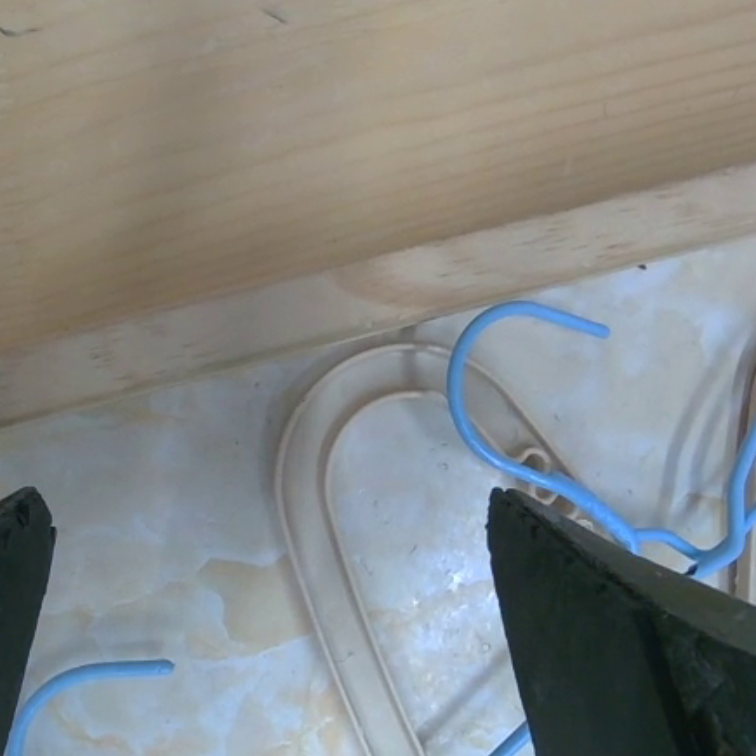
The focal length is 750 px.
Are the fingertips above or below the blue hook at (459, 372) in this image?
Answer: below
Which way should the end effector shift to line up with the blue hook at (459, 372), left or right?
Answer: right
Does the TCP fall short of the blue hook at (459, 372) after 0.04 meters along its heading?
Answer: yes
